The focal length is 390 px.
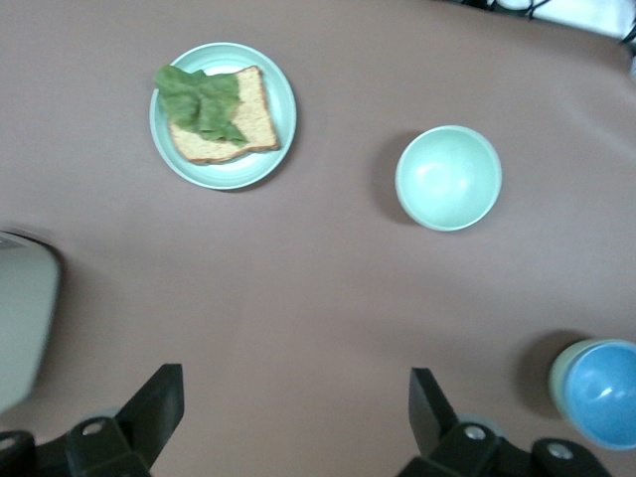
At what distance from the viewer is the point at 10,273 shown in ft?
1.545

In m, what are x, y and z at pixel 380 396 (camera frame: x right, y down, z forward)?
(0.088, 0.229, 0.574)

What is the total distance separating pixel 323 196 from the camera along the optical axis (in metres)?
0.559

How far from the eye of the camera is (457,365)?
1.872 ft

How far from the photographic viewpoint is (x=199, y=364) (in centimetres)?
57.5

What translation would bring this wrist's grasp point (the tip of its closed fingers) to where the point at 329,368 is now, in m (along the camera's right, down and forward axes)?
(0.023, 0.124, 0.408)

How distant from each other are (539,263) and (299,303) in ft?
1.168

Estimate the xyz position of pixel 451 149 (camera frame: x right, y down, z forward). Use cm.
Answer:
(18.2, -13.0, 53.6)

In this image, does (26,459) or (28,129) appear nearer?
(26,459)

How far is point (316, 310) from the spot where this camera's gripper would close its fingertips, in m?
0.406

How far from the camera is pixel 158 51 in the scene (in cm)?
54.8

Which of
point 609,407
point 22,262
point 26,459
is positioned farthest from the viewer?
point 609,407

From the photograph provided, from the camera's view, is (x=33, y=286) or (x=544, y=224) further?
(x=544, y=224)

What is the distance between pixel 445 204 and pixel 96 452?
1.702ft

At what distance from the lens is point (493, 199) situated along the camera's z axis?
0.502m

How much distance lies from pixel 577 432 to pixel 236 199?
616mm

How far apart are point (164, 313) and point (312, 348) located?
8.91 inches

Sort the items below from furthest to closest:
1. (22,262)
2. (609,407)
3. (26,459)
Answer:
(609,407) > (22,262) > (26,459)

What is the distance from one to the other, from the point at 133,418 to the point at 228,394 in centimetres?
50.0

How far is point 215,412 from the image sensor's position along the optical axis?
579 mm

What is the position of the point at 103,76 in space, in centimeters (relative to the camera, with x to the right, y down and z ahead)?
(-31.4, -24.1, 55.1)

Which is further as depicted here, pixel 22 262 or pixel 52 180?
pixel 52 180

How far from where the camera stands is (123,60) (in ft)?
1.802

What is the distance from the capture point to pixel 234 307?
22.41 inches

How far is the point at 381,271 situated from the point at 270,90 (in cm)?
30.2

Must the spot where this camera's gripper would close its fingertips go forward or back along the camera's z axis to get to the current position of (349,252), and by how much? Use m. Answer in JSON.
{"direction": "forward", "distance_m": 0.399}

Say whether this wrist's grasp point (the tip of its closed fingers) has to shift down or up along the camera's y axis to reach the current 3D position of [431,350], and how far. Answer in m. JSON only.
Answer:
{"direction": "down", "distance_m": 0.097}
